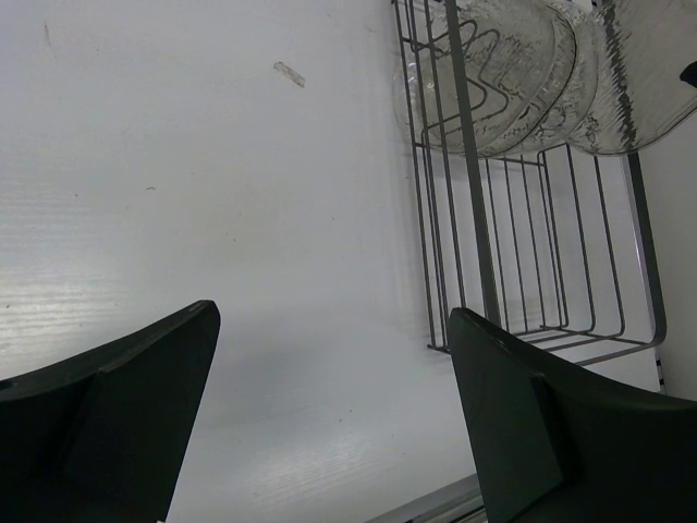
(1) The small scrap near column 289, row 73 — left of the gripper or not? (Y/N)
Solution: Y
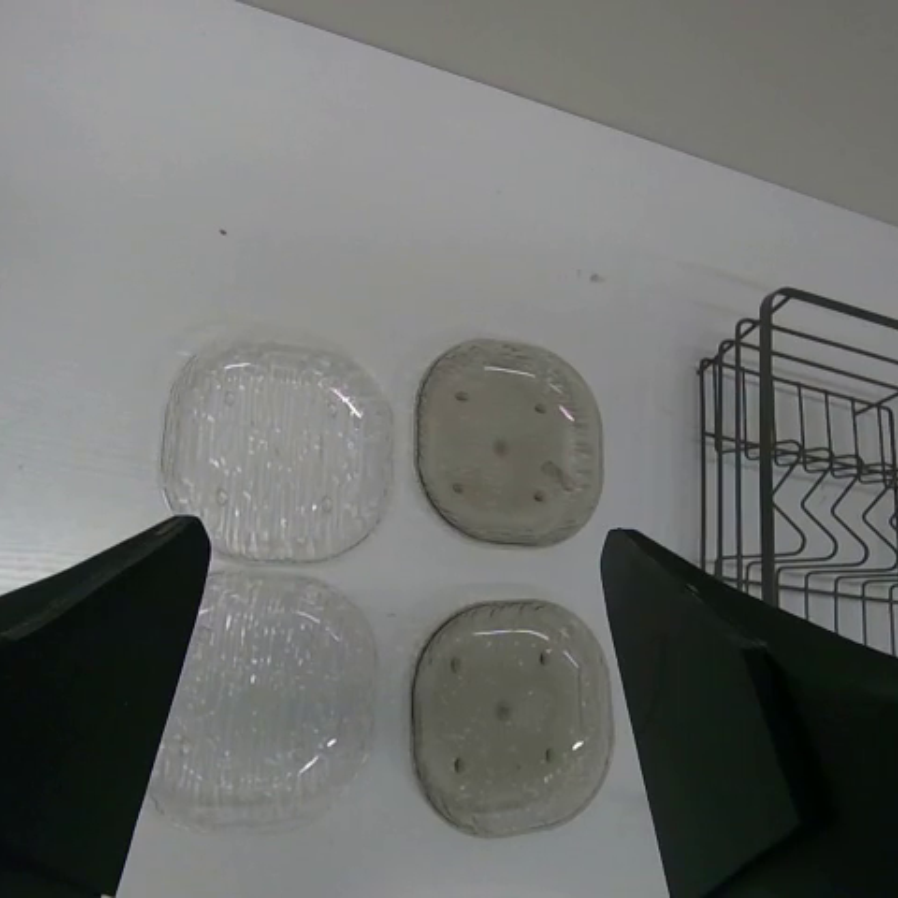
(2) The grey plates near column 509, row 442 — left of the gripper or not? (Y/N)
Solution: N
